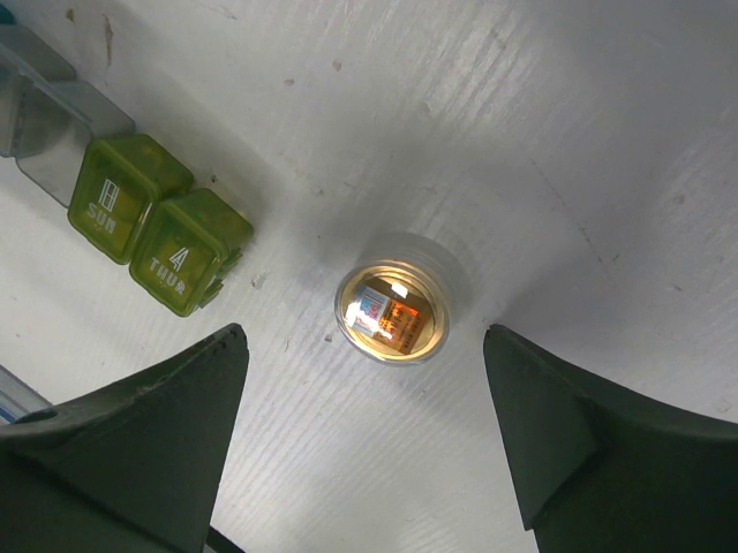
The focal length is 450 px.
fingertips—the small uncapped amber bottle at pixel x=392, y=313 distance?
12 mm
